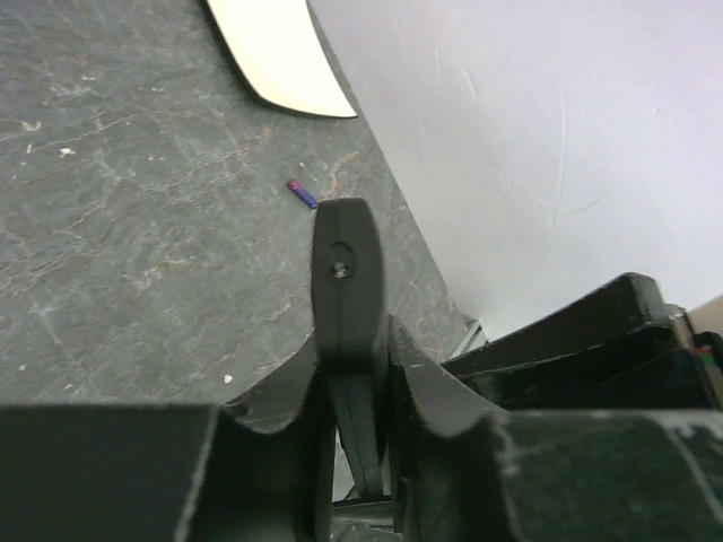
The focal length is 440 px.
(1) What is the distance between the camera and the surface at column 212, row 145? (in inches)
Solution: ~17.0 in
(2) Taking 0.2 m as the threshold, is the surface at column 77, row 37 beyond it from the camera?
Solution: Yes
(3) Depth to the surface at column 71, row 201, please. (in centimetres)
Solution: ~30.3 cm
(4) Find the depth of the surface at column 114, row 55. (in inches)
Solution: ~14.8 in
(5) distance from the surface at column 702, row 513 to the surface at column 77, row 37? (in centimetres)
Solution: ~46.2 cm
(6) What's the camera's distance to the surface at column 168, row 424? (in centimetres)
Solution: ~3.3 cm
